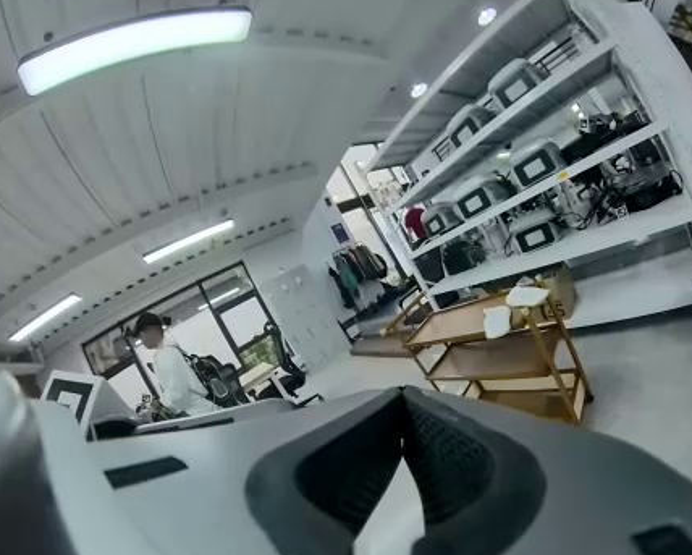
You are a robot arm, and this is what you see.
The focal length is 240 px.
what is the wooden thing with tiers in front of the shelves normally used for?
holding and moving items around

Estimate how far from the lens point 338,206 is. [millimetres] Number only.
5955

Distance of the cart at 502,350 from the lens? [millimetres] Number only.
918

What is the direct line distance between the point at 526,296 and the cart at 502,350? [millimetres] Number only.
348

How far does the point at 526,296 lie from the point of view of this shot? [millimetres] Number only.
697

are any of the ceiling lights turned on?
yes, they're lit

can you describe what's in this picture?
a tilted wide-angle view of a bright white workshop with a person in a cap on the left, a wooden cart in the middle, and shelves of equipment on the right, seen past a gripper's jaws.

